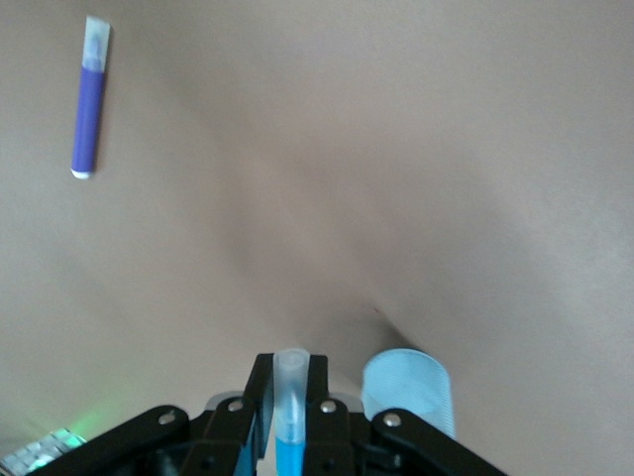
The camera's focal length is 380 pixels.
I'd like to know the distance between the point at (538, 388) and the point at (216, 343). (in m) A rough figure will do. 0.31 meters.
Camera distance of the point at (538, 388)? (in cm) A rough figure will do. 34 centimeters.
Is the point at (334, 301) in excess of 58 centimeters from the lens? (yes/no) No.
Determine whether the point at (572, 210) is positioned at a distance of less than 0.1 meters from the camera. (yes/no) No.
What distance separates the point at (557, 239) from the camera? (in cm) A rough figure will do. 28 centimeters.
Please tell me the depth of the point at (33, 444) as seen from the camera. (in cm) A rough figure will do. 58 centimeters.
